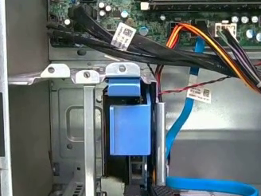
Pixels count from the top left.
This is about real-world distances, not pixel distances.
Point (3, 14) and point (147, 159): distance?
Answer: Estimated: 105 mm.
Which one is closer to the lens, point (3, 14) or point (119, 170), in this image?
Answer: Closer: point (3, 14)
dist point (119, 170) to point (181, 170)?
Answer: Just about 175 mm.
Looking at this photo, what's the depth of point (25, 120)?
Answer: It's about 241 mm away.
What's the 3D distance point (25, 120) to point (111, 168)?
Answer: Somewhere around 100 mm.
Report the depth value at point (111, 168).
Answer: 172 mm from the camera.
